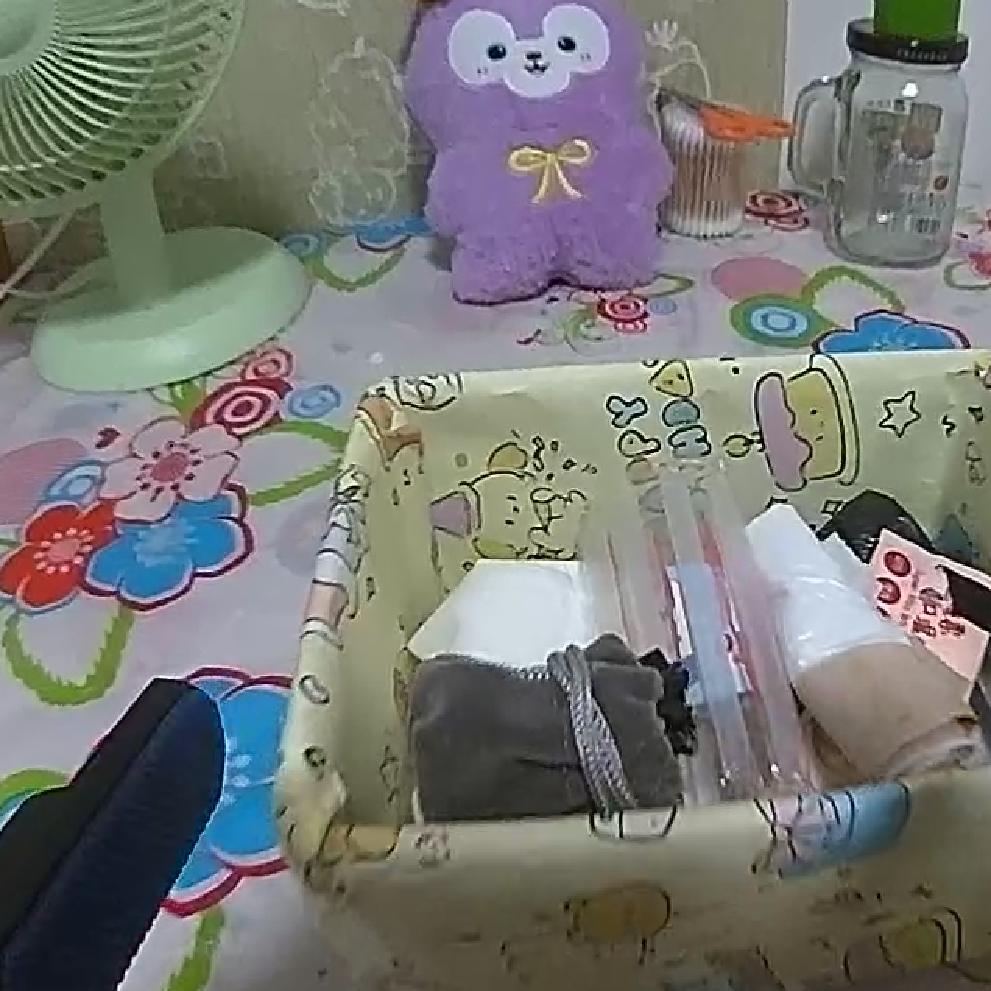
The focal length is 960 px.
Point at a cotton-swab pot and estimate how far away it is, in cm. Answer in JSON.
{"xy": [705, 172], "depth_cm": 56.3}
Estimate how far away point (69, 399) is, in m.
0.447
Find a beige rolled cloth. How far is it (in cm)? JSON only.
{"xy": [873, 701], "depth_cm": 19.6}
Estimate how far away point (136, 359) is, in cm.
45.6
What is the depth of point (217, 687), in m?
0.297
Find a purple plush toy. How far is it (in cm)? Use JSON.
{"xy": [538, 141], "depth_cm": 49.2}
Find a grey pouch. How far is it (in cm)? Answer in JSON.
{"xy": [538, 733], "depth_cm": 17.4}
